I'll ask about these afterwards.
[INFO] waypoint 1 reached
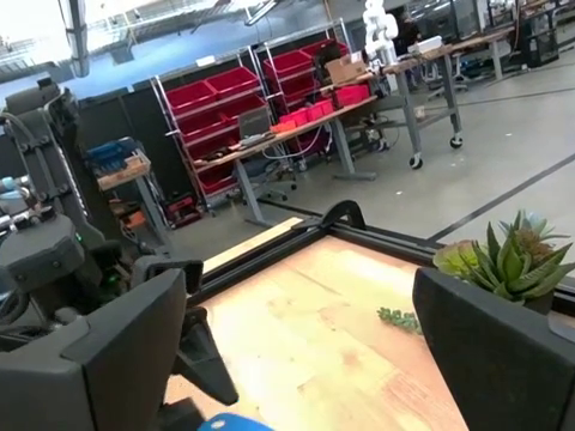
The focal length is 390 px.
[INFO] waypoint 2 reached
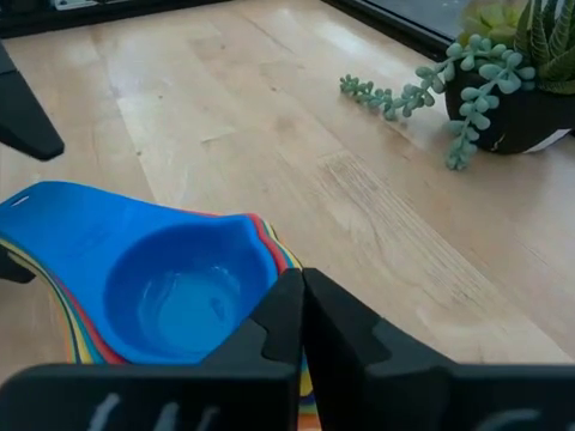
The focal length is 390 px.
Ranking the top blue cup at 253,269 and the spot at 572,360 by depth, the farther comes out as the spot at 572,360.
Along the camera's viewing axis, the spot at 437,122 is 0.3 metres out.
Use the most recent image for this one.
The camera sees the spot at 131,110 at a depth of 0.3 metres.
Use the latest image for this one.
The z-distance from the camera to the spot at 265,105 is 0.3 metres.
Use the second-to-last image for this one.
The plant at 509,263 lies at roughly 0.3 metres from the camera.
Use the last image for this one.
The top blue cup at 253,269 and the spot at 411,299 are 0.1 metres apart.
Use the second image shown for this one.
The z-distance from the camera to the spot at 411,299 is 0.2 metres.
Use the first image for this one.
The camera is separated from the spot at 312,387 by 0.4 metres.
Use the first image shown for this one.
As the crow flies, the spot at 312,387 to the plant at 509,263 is 0.2 metres.
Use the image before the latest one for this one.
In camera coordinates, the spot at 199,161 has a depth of 3.7 metres.
